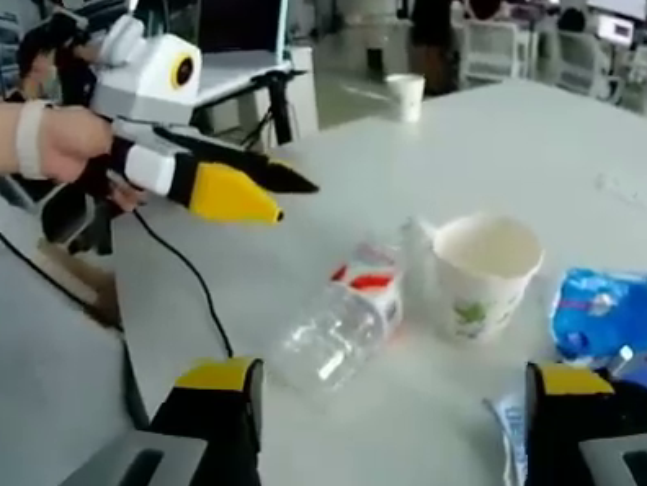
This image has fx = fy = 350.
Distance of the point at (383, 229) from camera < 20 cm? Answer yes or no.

no

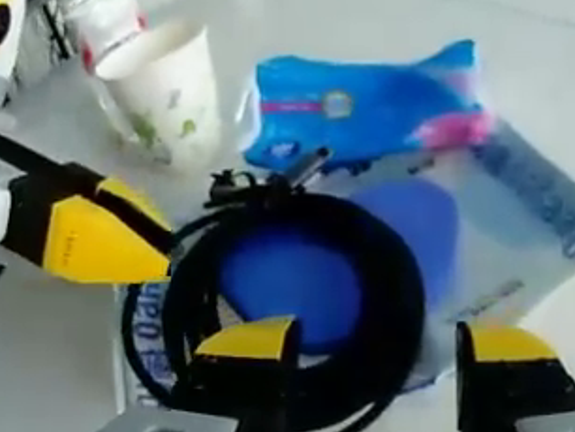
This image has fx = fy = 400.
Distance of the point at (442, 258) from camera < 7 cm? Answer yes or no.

no

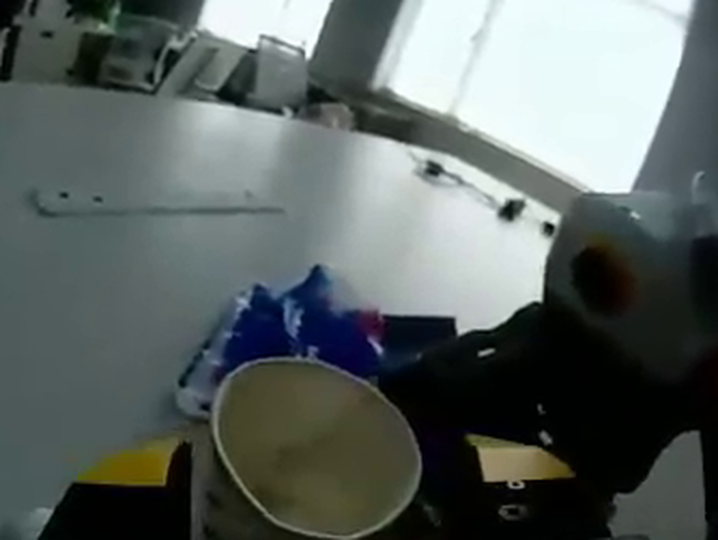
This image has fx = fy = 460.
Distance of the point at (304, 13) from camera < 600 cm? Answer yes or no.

yes

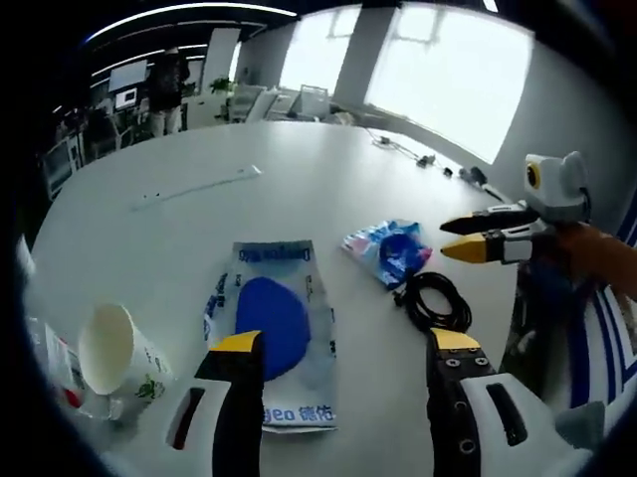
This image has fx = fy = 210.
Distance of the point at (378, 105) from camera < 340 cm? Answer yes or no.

yes

